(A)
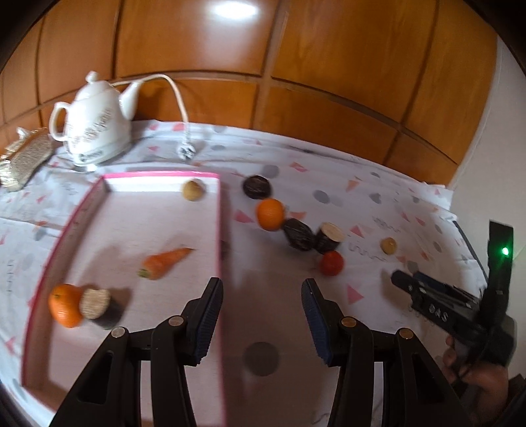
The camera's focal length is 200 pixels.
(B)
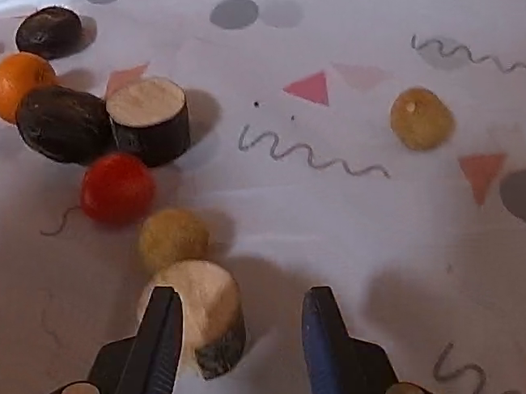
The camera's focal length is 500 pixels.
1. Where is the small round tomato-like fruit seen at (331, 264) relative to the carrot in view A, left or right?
right
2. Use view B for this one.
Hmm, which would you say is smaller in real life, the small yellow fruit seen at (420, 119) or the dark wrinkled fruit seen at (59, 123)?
small yellow fruit
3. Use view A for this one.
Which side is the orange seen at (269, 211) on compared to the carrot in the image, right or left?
right
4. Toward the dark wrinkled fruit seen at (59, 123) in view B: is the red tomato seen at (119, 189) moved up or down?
up
